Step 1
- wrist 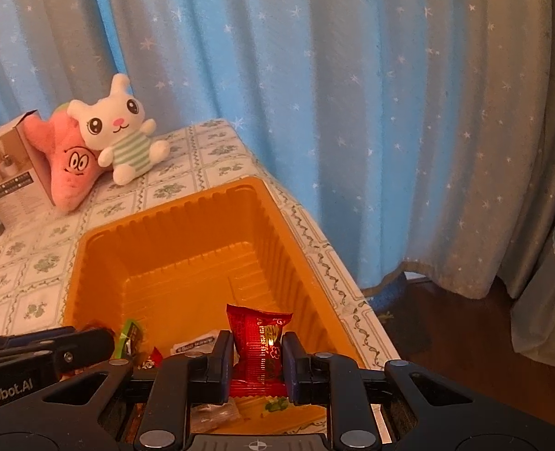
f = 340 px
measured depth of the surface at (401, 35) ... 69.8 centimetres
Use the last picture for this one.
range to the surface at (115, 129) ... 52.4 centimetres
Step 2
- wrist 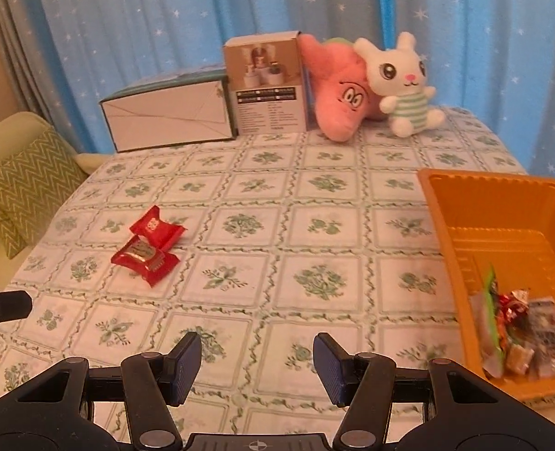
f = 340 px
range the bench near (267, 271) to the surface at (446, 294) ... 18.9 centimetres
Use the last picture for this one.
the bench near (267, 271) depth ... 36.6 centimetres
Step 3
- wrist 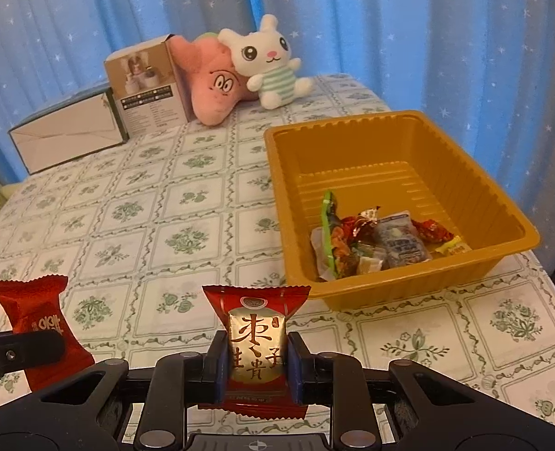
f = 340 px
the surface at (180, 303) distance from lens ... 32.0 centimetres
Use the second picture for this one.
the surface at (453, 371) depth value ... 7.7 centimetres
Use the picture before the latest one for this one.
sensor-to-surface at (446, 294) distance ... 30.9 centimetres
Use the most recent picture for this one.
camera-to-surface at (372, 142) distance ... 44.1 centimetres
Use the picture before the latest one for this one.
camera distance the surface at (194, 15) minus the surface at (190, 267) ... 45.4 centimetres
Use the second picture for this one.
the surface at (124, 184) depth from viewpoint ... 56.8 centimetres
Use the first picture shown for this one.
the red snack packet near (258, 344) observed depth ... 13.3 centimetres
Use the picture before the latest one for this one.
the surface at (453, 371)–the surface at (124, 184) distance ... 59.7 centimetres
